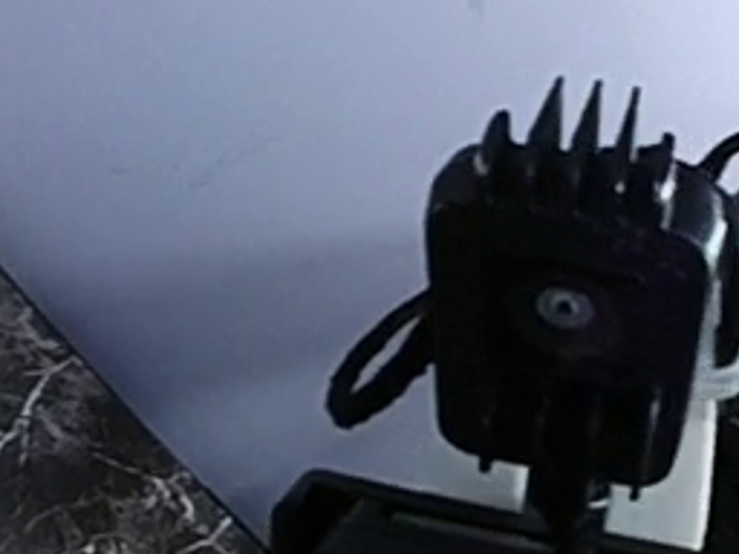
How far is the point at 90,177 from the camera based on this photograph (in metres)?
0.772

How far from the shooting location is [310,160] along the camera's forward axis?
2.445 feet

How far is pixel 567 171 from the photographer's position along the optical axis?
0.383 feet

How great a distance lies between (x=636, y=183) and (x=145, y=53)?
68.6 centimetres

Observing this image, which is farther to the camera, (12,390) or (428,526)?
(12,390)

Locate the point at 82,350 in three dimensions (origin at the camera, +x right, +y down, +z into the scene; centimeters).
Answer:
(-23.8, 6.0, 79.9)

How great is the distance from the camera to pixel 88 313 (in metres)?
0.792

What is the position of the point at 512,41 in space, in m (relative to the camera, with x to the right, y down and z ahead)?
(0.104, -0.172, 0.708)

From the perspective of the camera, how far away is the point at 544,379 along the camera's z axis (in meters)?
0.139

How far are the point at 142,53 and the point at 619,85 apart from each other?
0.363 meters

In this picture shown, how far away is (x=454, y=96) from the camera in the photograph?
2.365 ft

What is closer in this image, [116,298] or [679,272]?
[679,272]

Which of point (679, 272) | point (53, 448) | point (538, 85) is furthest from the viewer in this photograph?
point (538, 85)

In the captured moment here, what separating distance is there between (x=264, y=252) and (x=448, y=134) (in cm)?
16.8

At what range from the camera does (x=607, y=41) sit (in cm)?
69.7

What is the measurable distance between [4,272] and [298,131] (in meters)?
0.279

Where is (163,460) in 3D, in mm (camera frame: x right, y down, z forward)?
(-153, 135, 714)

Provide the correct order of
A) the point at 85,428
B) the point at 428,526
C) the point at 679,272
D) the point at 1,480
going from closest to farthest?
the point at 679,272
the point at 428,526
the point at 1,480
the point at 85,428

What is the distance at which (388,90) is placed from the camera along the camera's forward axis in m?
0.727

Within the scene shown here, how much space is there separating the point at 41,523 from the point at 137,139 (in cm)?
32.8

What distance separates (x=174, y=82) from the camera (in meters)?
0.749

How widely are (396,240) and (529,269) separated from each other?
62.2 centimetres

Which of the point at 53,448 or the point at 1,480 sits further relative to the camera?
the point at 53,448
